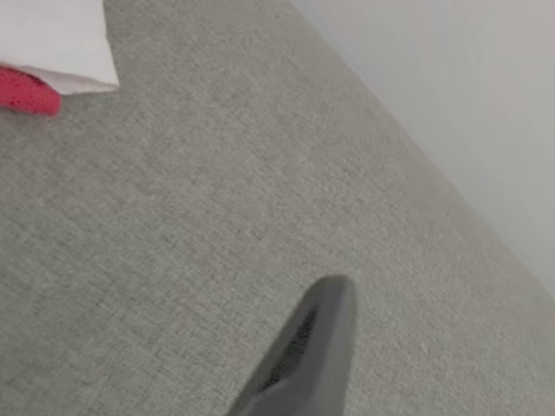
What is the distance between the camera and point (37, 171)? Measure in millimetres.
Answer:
Estimated at 234 mm.
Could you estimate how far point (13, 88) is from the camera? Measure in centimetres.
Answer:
The depth is 23.1 cm.
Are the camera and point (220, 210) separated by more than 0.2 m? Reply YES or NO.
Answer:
YES
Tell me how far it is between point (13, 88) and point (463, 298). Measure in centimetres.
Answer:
I get 23.4 cm.
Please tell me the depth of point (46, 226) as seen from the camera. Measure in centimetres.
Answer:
Roughly 22.6 cm.
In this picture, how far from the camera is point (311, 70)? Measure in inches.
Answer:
The depth is 15.2 in.
